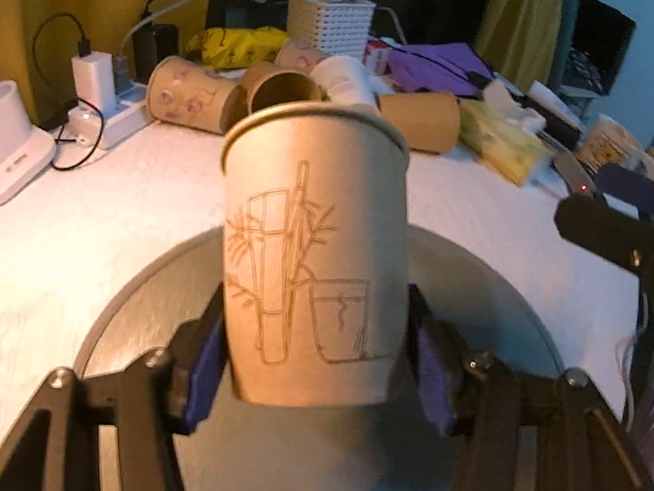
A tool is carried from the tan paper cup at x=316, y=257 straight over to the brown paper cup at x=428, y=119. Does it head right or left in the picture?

Right

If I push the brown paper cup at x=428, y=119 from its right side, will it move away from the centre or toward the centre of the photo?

Toward the centre

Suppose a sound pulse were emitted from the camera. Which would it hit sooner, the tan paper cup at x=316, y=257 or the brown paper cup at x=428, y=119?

The tan paper cup

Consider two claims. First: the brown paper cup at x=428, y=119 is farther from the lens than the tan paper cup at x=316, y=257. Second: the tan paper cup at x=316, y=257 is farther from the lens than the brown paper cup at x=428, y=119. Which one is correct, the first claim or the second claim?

The first claim

